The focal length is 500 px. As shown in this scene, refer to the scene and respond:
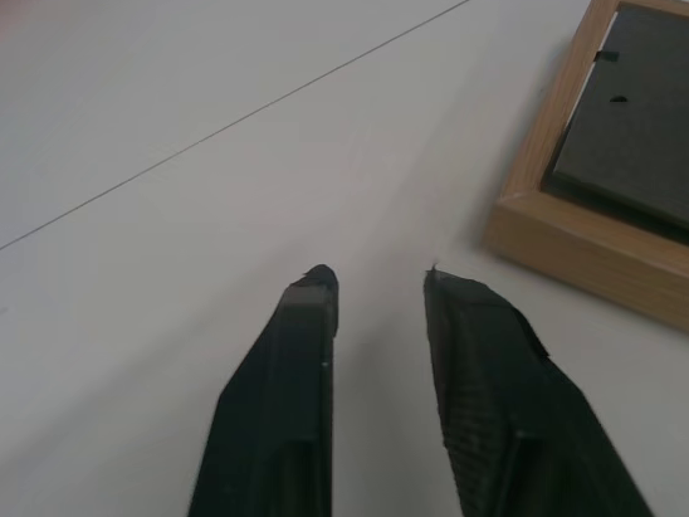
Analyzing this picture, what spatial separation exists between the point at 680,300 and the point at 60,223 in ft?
0.600

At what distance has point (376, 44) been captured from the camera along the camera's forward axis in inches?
8.14

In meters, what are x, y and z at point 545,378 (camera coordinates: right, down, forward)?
(0.026, 0.015, 0.064)

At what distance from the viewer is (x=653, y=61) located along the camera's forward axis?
0.156 meters

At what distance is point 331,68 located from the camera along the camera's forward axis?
0.200 m

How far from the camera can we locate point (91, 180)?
0.574 ft

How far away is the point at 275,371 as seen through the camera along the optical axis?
67mm

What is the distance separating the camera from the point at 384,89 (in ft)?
0.626

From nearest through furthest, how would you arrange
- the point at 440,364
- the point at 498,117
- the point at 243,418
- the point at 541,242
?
the point at 243,418 → the point at 440,364 → the point at 541,242 → the point at 498,117

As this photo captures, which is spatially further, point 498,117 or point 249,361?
point 498,117

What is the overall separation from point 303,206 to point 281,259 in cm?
2.2

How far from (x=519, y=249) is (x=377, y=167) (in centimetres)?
5.7

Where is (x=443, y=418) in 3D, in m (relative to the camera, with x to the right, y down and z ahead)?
(0.017, 0.027, 0.085)

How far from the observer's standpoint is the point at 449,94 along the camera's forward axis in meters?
0.187

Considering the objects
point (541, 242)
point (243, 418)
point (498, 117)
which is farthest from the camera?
point (498, 117)

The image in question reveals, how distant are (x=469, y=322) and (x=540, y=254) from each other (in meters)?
0.068

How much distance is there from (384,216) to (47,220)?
113 millimetres

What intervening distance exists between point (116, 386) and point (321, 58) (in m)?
0.149

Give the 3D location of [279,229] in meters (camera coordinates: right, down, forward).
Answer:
(-0.020, -0.009, 0.155)

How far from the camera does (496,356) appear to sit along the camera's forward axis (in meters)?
0.067

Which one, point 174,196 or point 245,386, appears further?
point 174,196

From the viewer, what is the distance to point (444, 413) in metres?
0.084
